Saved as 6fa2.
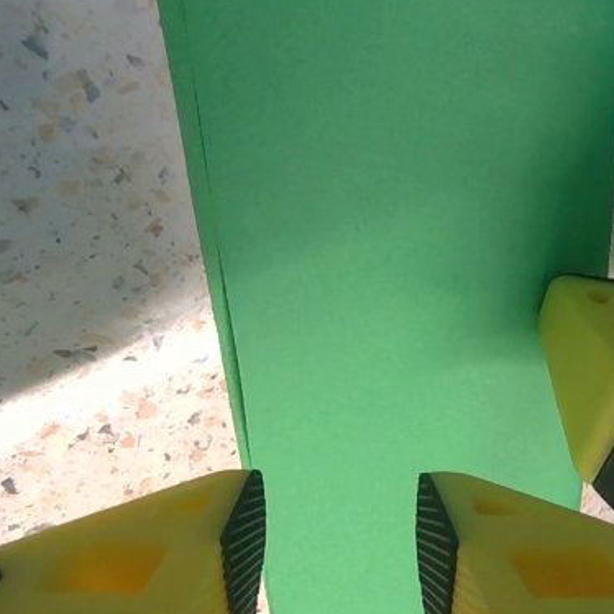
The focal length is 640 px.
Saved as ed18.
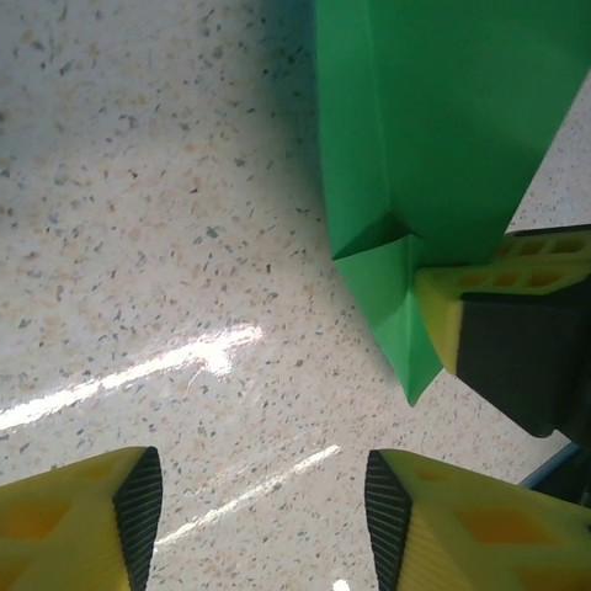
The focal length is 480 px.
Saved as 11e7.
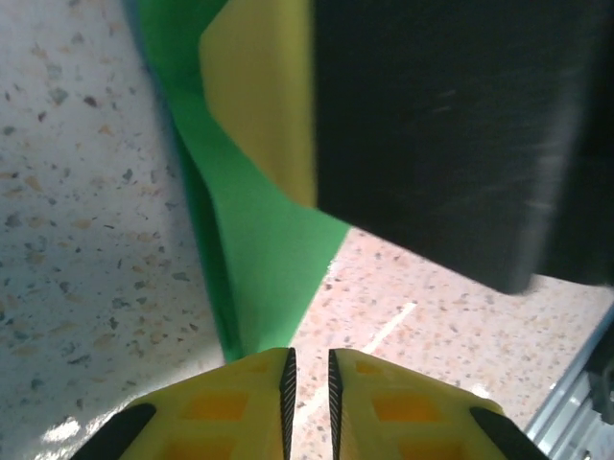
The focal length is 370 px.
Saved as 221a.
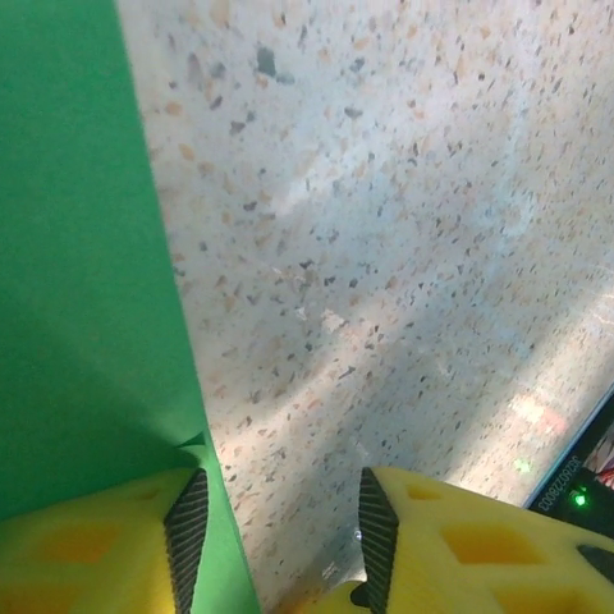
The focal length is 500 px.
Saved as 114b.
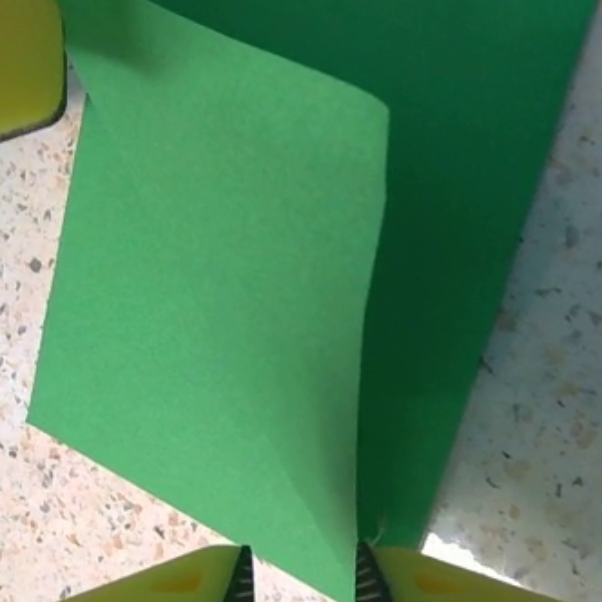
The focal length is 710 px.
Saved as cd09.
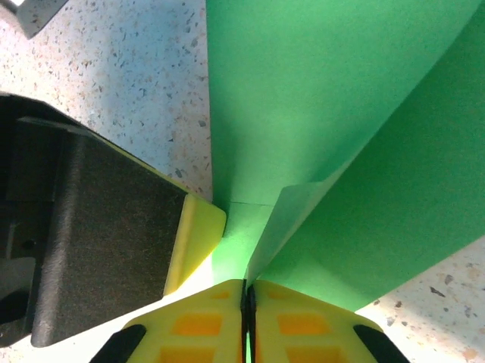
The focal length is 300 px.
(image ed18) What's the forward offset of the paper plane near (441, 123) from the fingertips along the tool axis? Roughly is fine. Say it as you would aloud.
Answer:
Ninety-five millimetres.
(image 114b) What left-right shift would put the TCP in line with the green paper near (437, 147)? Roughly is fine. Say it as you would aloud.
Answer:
Twenty-two millimetres right.
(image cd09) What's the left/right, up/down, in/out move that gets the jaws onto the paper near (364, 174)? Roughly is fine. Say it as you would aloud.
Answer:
Thirty-seven millimetres right, thirty-three millimetres up, nineteen millimetres forward.
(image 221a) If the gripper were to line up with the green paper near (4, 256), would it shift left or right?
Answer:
Left.
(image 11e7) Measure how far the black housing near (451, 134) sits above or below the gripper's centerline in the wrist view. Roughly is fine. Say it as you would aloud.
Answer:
Sixty-two millimetres up.
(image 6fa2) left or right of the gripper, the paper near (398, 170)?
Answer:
Right.
